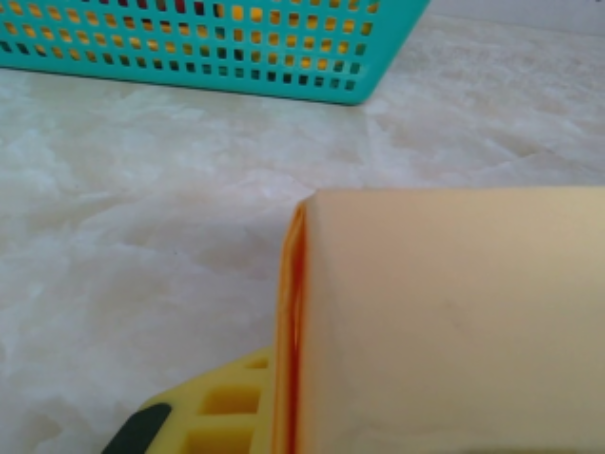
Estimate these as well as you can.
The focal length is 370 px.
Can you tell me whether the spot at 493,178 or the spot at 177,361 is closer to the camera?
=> the spot at 177,361
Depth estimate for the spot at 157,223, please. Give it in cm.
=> about 18.0 cm
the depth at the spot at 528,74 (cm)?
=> about 34.4 cm
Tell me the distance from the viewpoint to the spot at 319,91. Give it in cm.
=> about 25.5 cm
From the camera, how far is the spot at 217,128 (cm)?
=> about 23.5 cm
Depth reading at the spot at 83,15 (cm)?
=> about 21.1 cm
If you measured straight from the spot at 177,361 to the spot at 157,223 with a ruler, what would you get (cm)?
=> about 7.1 cm
